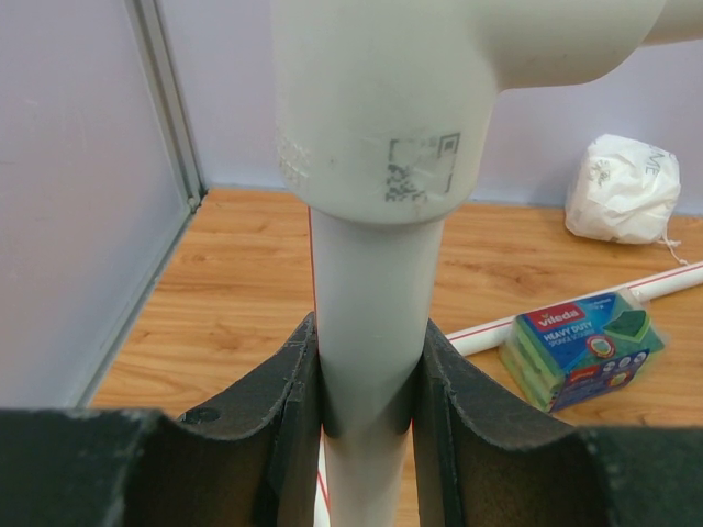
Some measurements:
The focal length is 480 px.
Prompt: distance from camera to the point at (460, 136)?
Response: ~6.5cm

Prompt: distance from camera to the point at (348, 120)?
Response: ~6.2cm

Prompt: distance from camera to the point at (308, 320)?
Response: ~13.6cm

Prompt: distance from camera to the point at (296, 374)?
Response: ~9.6cm

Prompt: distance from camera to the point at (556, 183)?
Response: ~66.7cm

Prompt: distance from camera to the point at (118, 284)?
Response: ~56.4cm

